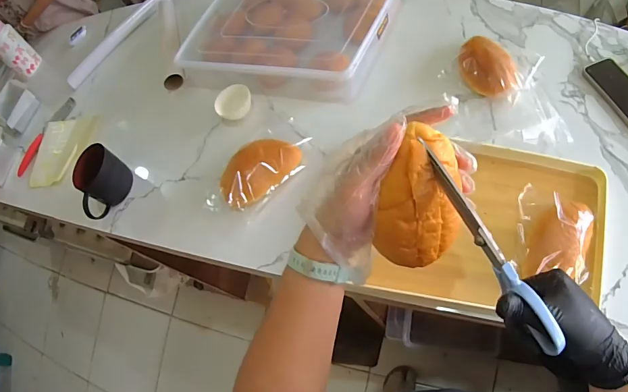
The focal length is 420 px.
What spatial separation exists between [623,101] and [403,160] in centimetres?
50.5

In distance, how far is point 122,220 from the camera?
0.691 m

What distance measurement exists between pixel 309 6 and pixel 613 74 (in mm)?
554

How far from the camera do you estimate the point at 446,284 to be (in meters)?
0.492

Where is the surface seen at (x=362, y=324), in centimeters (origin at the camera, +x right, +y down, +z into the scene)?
(13.1, 35.7, 111.6)

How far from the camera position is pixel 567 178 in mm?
506

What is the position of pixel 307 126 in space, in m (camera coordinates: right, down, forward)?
(-0.012, -0.109, 0.652)

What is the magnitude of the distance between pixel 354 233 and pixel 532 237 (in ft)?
0.857

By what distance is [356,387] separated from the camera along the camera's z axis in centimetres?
121.8

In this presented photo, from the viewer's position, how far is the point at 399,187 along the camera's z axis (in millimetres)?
301

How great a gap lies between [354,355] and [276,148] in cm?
59.1

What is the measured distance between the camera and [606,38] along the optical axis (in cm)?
58.9

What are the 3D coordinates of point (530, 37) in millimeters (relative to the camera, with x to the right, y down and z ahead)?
(358, -297, 628)

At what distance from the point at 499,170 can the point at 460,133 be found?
0.078 meters

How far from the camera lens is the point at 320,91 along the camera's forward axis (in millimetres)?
655

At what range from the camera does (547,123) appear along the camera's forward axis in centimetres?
50.2

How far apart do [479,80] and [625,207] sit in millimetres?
289

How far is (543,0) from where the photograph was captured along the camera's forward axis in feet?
5.644
